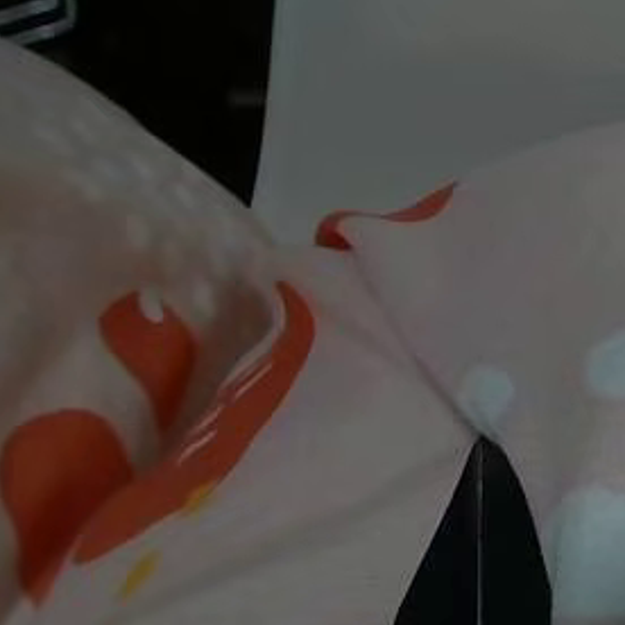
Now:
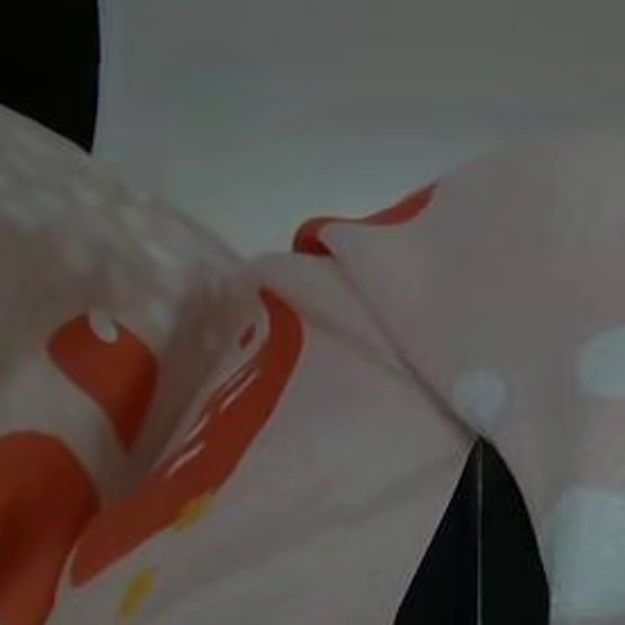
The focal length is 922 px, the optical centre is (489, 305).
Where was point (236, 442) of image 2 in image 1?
moved
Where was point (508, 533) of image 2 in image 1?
on the gripper
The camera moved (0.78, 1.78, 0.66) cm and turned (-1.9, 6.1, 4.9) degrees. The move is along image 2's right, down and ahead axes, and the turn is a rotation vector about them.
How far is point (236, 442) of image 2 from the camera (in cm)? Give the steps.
In image 1: it moved, so can't triangulate
Depth ≈ 15.6 cm
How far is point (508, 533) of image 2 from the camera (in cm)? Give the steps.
In image 1: it moves with the camera, so can't triangulate
Depth ≈ 7.9 cm
